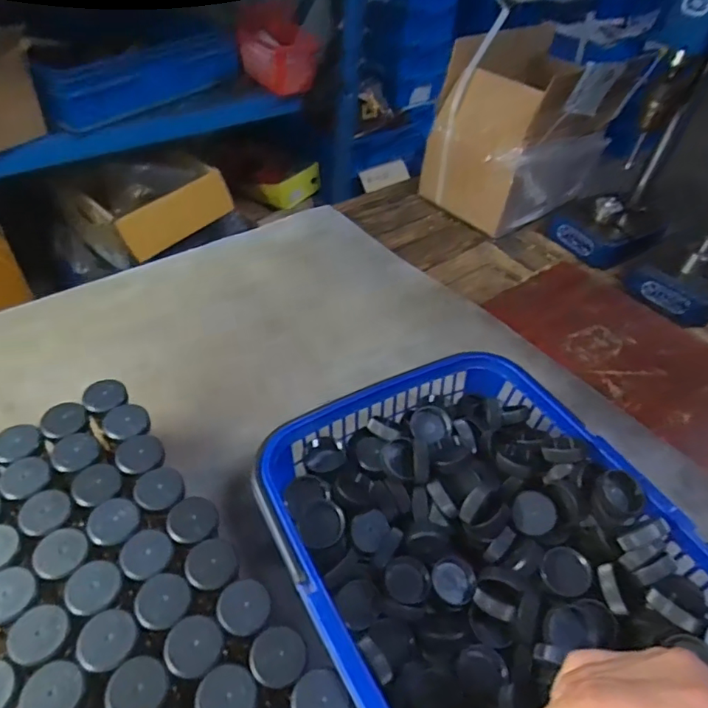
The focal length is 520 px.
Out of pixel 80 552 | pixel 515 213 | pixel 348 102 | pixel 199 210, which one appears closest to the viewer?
pixel 80 552

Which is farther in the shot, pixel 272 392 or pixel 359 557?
pixel 272 392

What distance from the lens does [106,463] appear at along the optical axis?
1.295ft

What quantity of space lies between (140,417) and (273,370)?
173 mm

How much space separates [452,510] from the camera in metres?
0.40

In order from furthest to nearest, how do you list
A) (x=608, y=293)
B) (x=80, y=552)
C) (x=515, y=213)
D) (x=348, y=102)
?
(x=348, y=102) > (x=515, y=213) > (x=608, y=293) > (x=80, y=552)

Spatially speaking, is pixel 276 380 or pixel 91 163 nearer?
pixel 276 380

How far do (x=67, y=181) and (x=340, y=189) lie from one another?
0.74 m

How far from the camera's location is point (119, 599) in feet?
1.08

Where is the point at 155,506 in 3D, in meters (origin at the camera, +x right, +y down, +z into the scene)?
(-0.143, 0.110, 0.372)

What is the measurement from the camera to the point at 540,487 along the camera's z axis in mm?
410

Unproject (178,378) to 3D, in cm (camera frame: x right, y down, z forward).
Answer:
(-18.3, 2.6, 53.9)

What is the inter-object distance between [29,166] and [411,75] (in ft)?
3.90

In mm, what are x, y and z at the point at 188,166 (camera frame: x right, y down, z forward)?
(-402, -456, 1256)

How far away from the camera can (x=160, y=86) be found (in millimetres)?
1080

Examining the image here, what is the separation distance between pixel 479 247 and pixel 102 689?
692 millimetres

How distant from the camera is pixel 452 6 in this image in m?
1.64

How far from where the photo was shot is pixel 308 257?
688 mm

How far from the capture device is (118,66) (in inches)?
39.40

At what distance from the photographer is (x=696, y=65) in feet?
2.20

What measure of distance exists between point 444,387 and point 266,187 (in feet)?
4.26

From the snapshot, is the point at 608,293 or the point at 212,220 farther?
the point at 212,220

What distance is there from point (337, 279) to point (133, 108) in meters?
0.72
